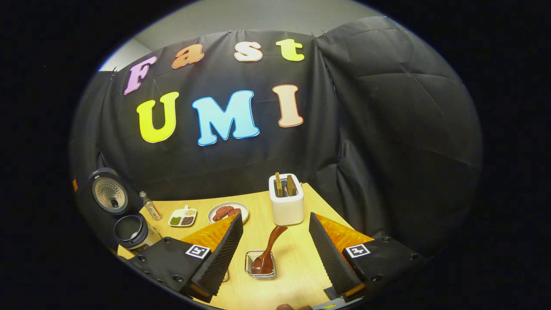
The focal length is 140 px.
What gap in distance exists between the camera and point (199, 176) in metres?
0.738

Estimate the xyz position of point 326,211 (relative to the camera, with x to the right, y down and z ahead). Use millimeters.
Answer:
(227, 286, 541)

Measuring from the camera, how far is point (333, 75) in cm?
80.6

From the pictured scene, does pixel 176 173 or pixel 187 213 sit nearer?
pixel 187 213

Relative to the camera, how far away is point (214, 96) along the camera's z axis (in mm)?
676

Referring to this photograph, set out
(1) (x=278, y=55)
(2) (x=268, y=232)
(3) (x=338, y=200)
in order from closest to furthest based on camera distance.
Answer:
1. (2) (x=268, y=232)
2. (1) (x=278, y=55)
3. (3) (x=338, y=200)

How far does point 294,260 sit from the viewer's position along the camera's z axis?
31.2 centimetres

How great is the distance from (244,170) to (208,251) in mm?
759

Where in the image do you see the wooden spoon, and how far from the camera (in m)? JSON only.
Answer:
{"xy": [268, 255], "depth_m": 0.266}

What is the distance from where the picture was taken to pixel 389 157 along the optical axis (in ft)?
1.924

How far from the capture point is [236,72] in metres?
0.679

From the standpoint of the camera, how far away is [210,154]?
2.410 ft

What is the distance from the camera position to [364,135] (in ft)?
2.413

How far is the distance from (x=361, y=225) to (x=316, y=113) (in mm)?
931

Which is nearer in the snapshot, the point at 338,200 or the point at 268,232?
the point at 268,232

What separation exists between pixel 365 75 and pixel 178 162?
128.1 centimetres

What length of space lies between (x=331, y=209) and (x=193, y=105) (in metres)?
0.949

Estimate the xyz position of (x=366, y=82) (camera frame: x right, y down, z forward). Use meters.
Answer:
(0.545, -0.495, 0.581)
